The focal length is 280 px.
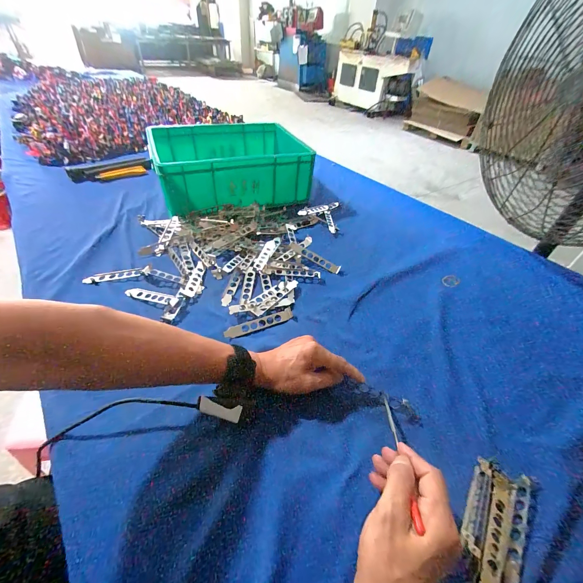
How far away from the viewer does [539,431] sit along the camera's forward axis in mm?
373

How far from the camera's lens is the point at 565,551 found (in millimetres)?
287

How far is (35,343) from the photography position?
0.722ft

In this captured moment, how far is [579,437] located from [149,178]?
43.99 inches

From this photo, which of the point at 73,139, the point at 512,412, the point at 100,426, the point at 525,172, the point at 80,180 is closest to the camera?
the point at 100,426

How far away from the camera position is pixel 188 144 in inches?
33.74

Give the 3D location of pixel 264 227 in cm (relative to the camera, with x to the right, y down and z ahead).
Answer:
(-6.6, -15.8, 68.2)

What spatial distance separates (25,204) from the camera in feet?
2.48

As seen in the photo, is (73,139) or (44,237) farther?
(73,139)

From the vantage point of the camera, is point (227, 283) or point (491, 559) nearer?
point (491, 559)

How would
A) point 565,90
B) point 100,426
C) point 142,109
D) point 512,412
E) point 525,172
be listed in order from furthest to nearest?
point 142,109 > point 525,172 > point 565,90 > point 512,412 > point 100,426

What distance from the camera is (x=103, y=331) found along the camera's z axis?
25.7 cm

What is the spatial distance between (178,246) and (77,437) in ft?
1.34

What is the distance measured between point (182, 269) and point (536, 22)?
884mm

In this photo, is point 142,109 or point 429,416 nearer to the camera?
point 429,416

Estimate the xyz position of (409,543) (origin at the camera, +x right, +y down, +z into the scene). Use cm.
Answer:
(9.4, 20.0, 22.0)

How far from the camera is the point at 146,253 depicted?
2.013ft

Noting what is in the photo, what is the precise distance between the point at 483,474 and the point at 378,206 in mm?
703

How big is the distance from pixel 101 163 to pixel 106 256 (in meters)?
0.54

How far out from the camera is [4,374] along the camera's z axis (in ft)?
0.69

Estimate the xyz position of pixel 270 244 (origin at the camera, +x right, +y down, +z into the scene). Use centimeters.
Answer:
(-4.8, -10.7, 63.2)

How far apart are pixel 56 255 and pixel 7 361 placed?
1.705ft

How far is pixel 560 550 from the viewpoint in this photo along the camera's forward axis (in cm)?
28.7
